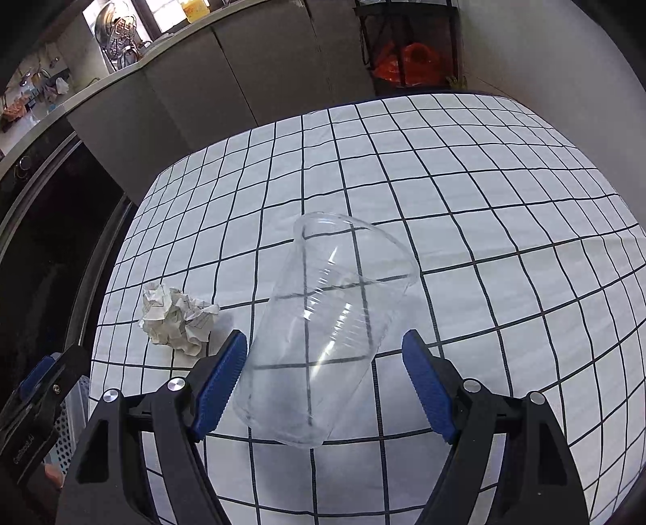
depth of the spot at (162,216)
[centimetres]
27.9 centimetres
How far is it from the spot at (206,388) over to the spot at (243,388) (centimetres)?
3.7 centimetres
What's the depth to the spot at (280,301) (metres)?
0.106 metres
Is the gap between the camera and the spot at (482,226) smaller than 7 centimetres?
no
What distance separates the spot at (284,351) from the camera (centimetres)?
10.0 centimetres
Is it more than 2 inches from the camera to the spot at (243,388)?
yes
